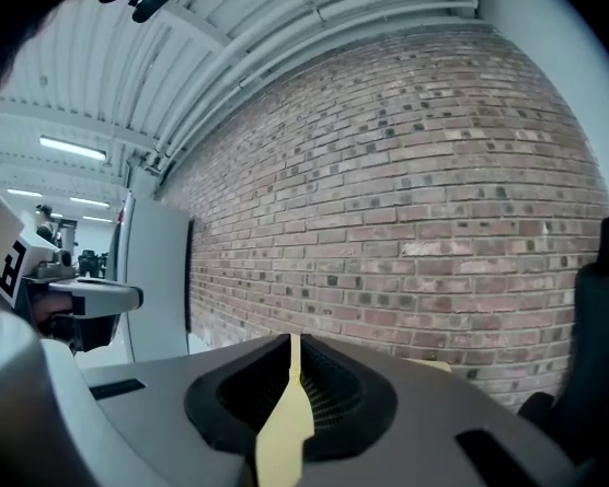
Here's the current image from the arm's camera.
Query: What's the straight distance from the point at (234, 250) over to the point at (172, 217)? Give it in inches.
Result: 30.9
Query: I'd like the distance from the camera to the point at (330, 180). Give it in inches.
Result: 27.4
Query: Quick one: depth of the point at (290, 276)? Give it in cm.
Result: 73.6
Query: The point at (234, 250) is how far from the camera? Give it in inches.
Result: 38.4
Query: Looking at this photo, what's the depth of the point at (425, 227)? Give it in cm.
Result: 48.8
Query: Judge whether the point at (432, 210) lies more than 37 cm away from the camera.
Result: yes
